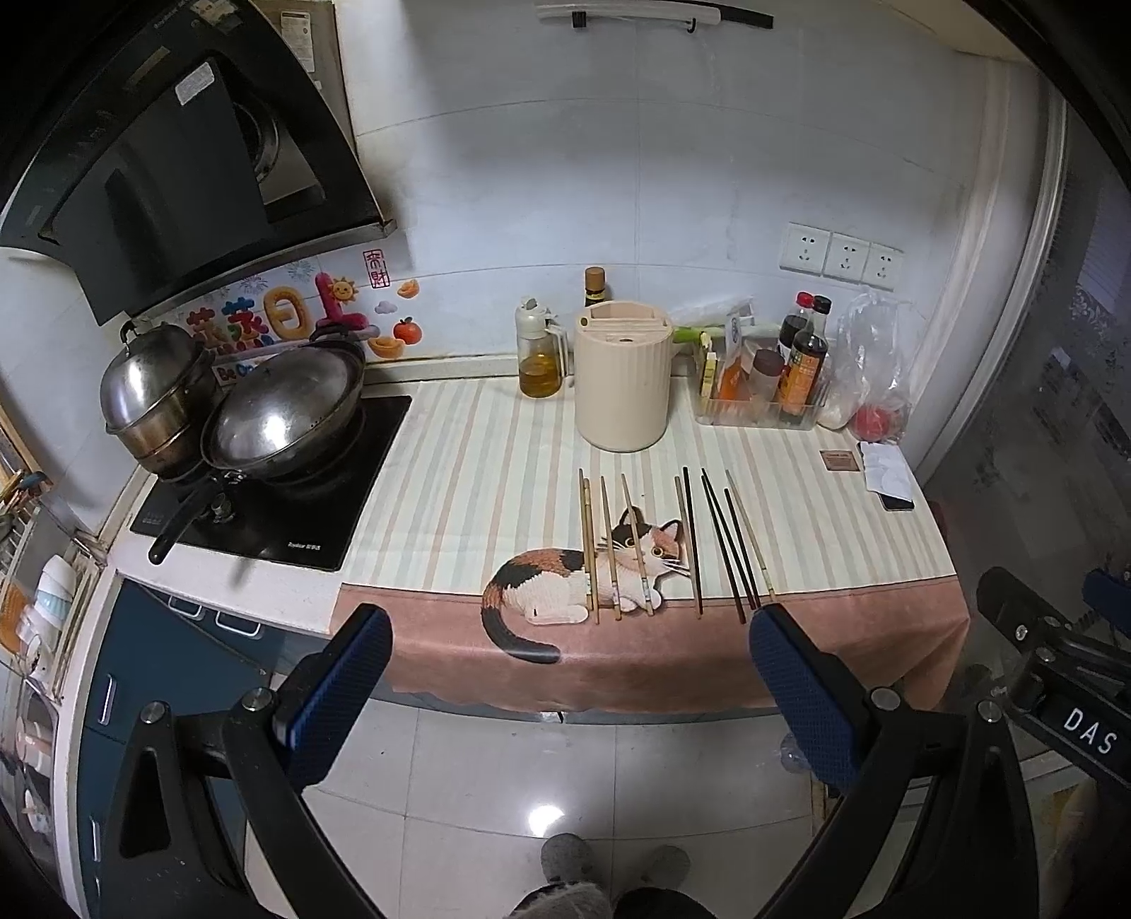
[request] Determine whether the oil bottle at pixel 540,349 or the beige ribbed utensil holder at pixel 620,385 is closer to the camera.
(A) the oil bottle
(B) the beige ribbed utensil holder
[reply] (B)
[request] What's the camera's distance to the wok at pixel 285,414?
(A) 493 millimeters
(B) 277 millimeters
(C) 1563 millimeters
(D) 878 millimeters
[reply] (A)
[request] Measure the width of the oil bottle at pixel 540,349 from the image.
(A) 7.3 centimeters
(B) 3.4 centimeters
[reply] (A)
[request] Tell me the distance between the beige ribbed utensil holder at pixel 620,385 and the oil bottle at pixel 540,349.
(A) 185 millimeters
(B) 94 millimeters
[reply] (A)
